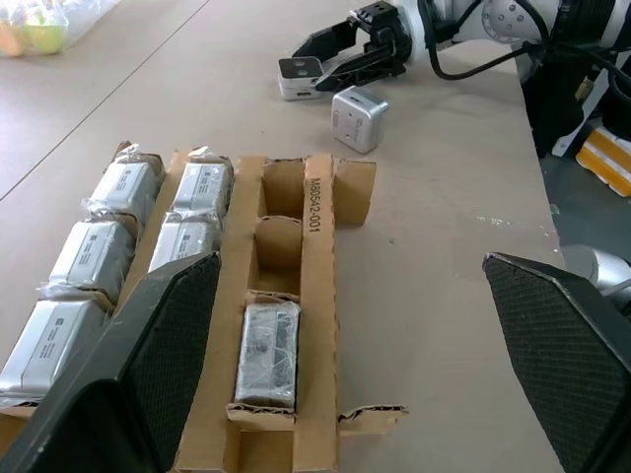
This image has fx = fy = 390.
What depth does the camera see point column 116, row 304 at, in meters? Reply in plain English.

About 0.179 m.

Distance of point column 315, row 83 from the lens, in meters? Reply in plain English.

It's about 0.330 m away.

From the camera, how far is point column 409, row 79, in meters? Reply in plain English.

It's 0.367 m away.

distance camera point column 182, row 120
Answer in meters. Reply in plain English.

Approximately 0.313 m.

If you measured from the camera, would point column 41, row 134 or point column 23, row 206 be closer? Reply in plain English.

Point column 23, row 206 is nearer.

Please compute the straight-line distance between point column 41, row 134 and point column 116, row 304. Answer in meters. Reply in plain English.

About 0.196 m.

